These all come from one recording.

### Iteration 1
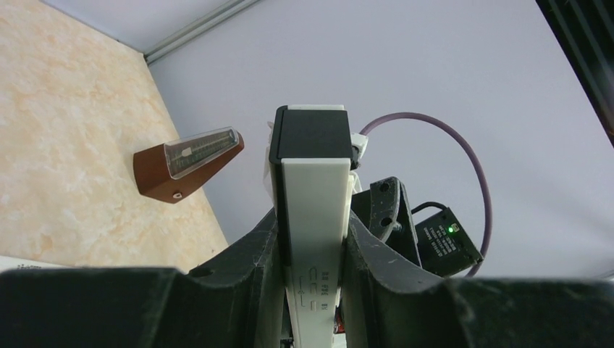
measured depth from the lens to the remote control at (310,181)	0.088m

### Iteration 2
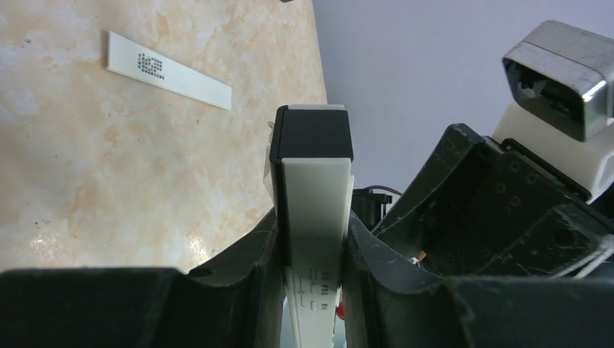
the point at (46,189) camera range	0.193m
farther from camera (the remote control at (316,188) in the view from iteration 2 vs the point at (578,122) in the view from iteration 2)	The point at (578,122) in the view from iteration 2
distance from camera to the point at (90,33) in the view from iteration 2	0.217m

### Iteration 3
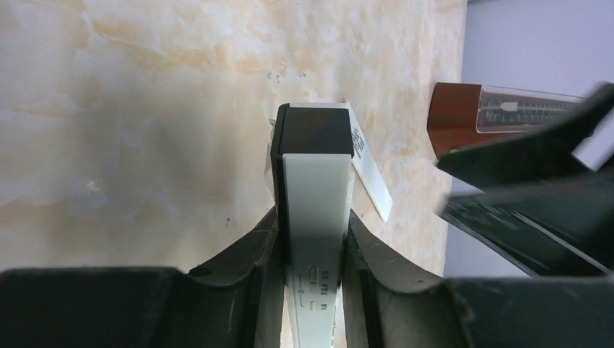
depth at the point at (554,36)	0.646m
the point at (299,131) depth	0.091m

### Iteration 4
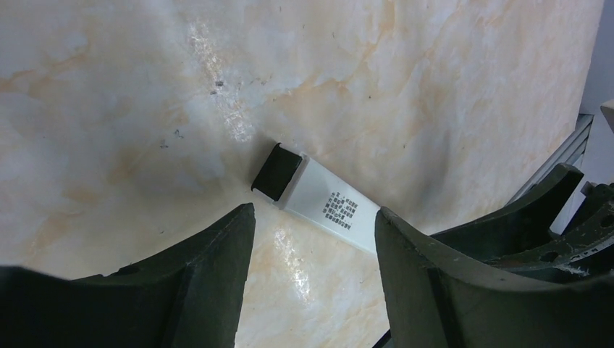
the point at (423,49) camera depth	0.215m
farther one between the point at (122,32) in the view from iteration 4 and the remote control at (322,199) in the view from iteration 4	The remote control at (322,199) in the view from iteration 4
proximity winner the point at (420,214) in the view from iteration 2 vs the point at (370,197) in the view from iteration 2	The point at (420,214) in the view from iteration 2
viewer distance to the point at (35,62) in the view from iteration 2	0.187m
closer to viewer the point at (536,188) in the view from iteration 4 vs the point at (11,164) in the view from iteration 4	The point at (11,164) in the view from iteration 4
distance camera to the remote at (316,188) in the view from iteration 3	0.090m
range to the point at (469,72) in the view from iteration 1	0.772m
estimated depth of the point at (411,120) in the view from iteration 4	0.230m
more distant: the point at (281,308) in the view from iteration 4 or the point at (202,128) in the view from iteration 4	The point at (281,308) in the view from iteration 4
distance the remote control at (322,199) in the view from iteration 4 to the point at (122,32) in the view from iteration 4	0.109m
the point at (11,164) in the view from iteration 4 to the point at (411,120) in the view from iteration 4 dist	0.218m
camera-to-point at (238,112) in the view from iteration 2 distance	0.386m
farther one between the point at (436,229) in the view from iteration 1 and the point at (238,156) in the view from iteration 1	The point at (238,156) in the view from iteration 1
